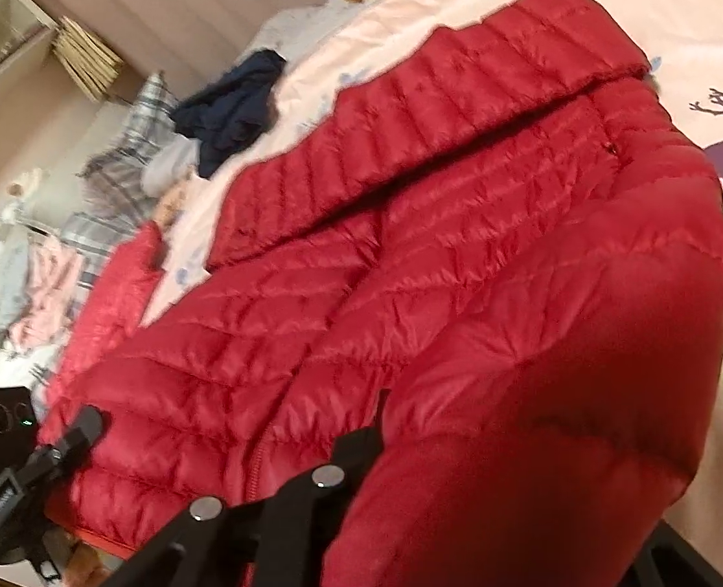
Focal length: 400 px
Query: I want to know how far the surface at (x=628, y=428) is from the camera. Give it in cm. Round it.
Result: 6
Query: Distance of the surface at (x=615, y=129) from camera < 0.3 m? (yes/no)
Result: yes
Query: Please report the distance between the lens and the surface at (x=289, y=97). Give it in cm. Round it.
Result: 78
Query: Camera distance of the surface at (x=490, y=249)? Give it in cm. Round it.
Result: 20
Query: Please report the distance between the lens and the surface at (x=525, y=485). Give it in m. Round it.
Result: 0.06
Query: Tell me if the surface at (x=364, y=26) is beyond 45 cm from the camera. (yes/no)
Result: yes
